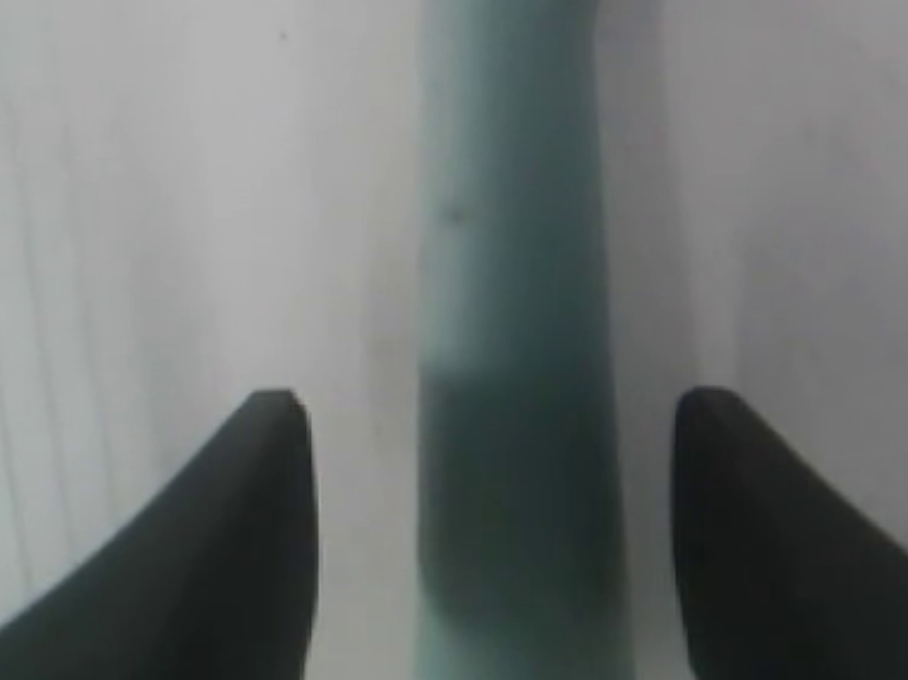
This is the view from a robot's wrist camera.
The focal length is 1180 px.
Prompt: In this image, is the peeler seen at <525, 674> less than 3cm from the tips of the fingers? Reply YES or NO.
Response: YES.

